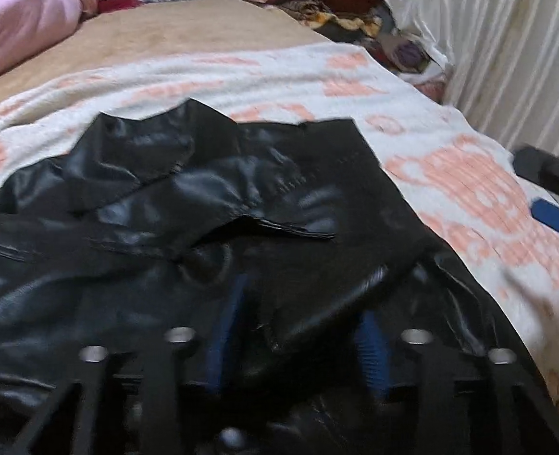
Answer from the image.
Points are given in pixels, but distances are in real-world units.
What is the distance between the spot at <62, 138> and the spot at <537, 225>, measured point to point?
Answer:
64.5cm
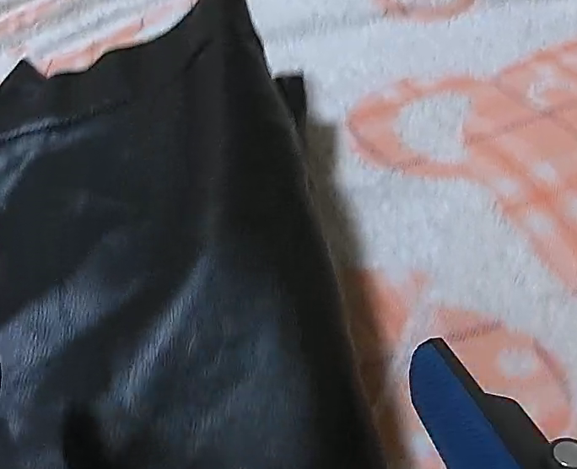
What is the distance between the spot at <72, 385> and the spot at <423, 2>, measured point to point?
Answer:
26.2cm
